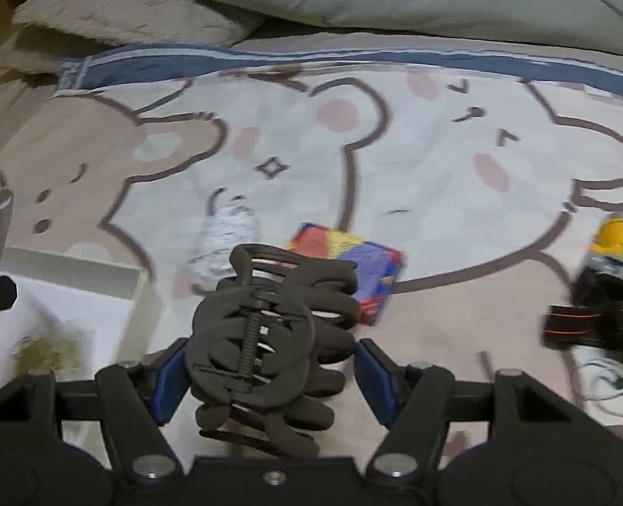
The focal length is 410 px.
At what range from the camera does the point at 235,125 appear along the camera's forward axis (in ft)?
1.490

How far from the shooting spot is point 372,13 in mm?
553

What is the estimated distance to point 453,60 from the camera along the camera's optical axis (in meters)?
0.451

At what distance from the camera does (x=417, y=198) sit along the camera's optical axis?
357 millimetres

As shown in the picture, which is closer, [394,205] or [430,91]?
[394,205]

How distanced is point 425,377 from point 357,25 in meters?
0.629

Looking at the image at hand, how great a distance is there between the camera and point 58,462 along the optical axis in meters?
0.049

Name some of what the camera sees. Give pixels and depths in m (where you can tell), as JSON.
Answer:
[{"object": "white crumpled wad", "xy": [227, 237]}, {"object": "yellow headlamp", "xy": [622, 250], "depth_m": 0.253}, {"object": "colourful small box", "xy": [378, 267], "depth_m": 0.307}]

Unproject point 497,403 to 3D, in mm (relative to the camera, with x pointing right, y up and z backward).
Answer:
(38, -31, -75)

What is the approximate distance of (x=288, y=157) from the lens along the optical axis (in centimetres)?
41.4

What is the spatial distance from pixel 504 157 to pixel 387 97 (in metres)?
0.141

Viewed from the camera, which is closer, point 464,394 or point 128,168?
point 464,394

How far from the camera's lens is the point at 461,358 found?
0.268 metres

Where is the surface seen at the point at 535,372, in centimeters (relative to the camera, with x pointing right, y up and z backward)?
(15.8, -8.3, -25.0)

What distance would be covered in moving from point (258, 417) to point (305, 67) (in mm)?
431

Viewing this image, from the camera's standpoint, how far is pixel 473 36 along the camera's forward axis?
0.542 metres

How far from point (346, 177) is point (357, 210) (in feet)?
0.135

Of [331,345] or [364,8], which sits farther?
[364,8]
